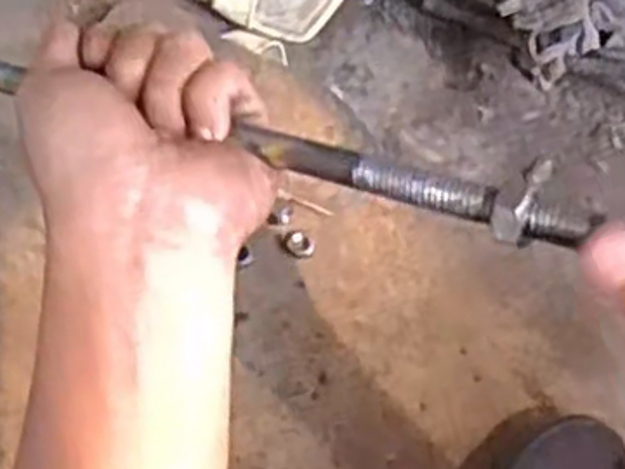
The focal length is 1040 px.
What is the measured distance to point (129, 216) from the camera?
30.8cm

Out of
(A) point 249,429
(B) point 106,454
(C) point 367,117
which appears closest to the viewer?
(B) point 106,454

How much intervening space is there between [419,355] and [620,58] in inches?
10.54

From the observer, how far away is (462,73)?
2.750ft

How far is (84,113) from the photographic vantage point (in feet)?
1.063

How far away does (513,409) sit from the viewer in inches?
28.89

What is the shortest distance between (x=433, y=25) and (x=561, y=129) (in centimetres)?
13.6

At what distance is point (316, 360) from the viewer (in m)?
0.742

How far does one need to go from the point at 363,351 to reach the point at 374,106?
197 mm

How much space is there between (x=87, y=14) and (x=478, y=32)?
0.319m

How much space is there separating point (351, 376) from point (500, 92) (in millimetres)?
263

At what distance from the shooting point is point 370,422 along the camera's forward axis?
2.388ft

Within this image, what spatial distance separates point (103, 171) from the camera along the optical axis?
0.311 meters

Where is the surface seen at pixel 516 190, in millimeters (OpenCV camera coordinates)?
(153, -33, 787)

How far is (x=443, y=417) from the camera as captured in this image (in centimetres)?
72.7

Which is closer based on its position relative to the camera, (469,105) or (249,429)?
(249,429)

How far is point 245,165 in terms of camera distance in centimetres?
33.0

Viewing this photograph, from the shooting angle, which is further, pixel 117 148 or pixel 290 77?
pixel 290 77

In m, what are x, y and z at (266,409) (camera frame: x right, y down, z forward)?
(-0.032, 0.120, 0.722)

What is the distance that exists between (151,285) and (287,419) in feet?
1.418

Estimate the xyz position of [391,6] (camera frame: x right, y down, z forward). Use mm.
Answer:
(65, -189, 857)

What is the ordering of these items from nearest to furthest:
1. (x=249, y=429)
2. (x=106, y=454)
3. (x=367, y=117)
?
(x=106, y=454)
(x=249, y=429)
(x=367, y=117)

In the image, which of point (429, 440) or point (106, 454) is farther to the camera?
point (429, 440)
